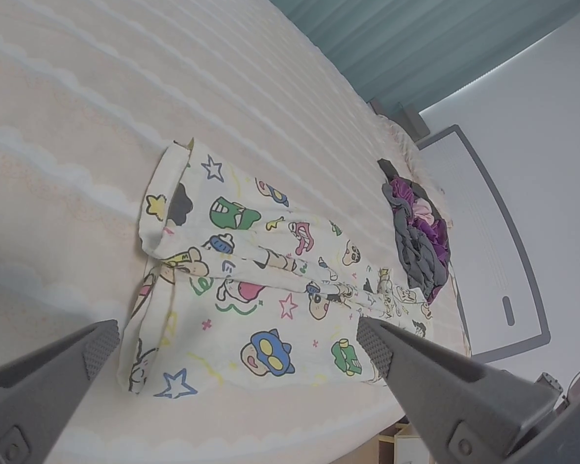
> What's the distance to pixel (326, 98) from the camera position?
I'd estimate 71.8 centimetres.
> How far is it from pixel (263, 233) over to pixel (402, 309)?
Best guess: 36.6 centimetres.
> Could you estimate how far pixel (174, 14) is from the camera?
I'd say 28.4 centimetres.
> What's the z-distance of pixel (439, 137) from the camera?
It's about 172.3 centimetres away.
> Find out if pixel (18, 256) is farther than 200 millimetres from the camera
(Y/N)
N
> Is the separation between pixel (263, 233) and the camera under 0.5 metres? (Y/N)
Y
